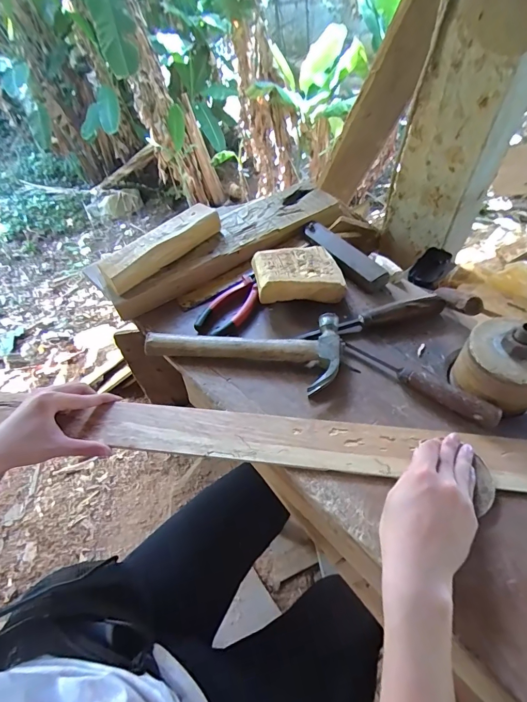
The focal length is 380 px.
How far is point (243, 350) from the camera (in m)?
0.54
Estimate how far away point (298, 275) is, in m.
0.59
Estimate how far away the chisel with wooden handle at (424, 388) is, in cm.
50.2
